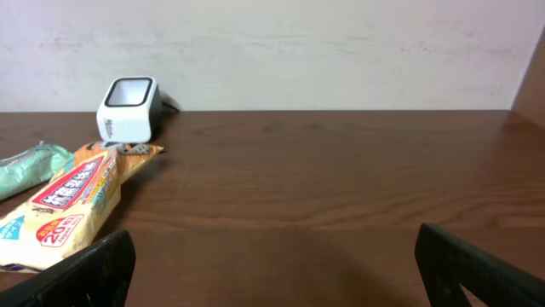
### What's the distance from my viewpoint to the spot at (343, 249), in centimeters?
29.0 centimeters

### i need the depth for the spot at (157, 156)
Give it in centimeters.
44.8 centimeters

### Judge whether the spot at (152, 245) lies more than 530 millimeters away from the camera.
No

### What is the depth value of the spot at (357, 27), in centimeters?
52.3 centimeters

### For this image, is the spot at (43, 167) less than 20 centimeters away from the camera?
No

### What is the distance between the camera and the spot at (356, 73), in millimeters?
567 millimeters

